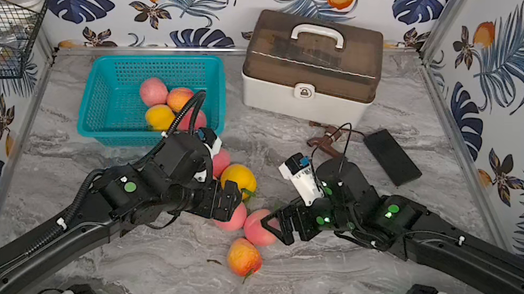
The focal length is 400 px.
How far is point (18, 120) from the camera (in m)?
1.121
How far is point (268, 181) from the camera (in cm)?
96.4
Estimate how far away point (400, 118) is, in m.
1.083
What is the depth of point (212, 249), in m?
0.866
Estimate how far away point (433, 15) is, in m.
1.178
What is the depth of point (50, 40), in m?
1.242
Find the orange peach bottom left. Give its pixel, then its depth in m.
(245, 258), 0.792 m
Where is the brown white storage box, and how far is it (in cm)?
(296, 65), 93.2 cm
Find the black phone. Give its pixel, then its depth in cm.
(388, 153), 99.8 cm
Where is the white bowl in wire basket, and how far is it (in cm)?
(12, 11), 81.8 cm
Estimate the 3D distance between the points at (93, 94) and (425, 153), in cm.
86.4
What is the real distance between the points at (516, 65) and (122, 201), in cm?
90.6
